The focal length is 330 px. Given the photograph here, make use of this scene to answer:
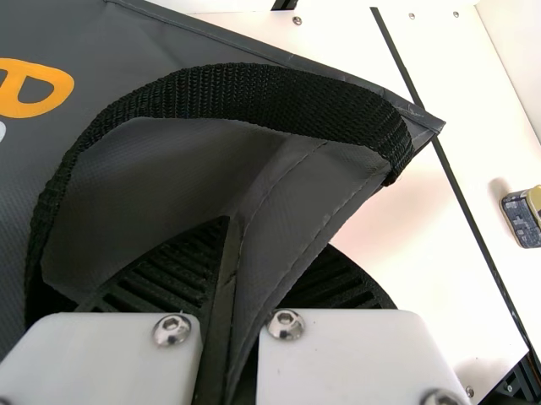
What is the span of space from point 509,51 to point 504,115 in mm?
147

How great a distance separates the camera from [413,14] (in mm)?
588

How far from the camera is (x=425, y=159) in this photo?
50.3cm

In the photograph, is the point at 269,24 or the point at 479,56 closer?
the point at 269,24

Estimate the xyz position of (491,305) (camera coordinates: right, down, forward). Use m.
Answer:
(0.327, 0.160, 0.483)

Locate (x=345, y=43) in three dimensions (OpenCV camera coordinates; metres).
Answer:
(0.114, -0.234, 0.498)

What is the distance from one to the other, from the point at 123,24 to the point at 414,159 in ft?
1.376

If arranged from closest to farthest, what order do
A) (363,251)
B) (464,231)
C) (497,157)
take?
(363,251)
(464,231)
(497,157)

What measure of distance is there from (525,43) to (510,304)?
501mm

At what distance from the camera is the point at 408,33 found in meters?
0.568

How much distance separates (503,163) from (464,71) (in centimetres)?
18.4

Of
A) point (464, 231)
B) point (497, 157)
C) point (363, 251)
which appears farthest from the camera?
point (497, 157)

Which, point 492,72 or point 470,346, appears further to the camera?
point 492,72

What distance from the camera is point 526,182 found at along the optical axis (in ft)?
1.965

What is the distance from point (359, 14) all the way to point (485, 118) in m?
0.300

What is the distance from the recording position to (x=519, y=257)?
1.761ft

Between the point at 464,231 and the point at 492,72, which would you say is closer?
the point at 464,231

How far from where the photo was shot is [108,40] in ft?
1.099

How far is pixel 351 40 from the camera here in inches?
19.83

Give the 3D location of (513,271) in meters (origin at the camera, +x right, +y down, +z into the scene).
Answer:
(0.389, 0.118, 0.522)

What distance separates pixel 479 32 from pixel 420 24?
0.177 meters

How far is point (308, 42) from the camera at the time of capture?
1.531 ft

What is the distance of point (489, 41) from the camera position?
67.2 centimetres
